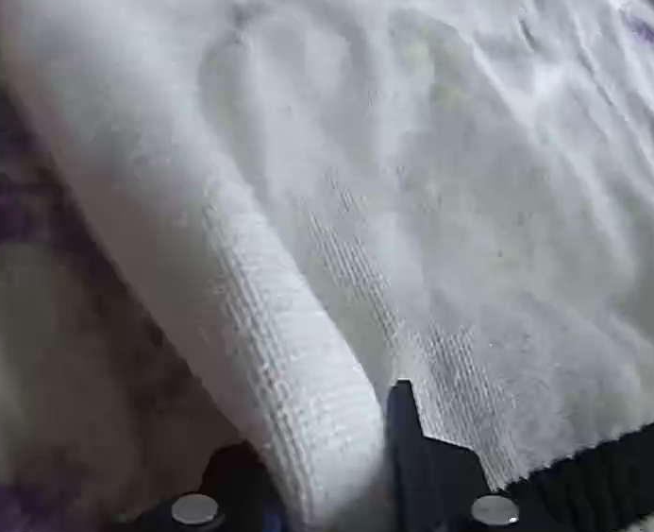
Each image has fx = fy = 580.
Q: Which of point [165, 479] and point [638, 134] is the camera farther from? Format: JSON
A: {"estimate": "point [638, 134]"}
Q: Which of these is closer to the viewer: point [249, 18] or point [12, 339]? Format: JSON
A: {"estimate": "point [12, 339]"}
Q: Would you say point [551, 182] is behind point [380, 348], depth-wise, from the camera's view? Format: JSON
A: {"estimate": true}
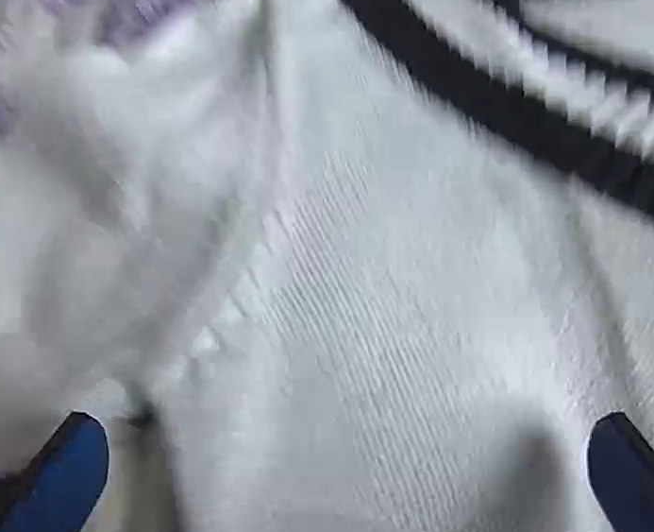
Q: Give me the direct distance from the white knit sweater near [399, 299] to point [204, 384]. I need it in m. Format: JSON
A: {"estimate_m": 0.046}
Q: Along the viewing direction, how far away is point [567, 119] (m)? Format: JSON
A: {"estimate_m": 0.152}
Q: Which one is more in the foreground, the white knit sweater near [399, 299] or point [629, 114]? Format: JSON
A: {"estimate": "white knit sweater near [399, 299]"}
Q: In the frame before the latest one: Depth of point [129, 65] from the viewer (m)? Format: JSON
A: {"estimate_m": 0.127}
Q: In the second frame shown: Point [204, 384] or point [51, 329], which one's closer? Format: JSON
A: {"estimate": "point [204, 384]"}
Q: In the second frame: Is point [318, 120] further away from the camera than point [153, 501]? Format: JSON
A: {"estimate": true}
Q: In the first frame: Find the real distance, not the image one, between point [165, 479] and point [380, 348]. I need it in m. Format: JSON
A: {"estimate_m": 0.062}
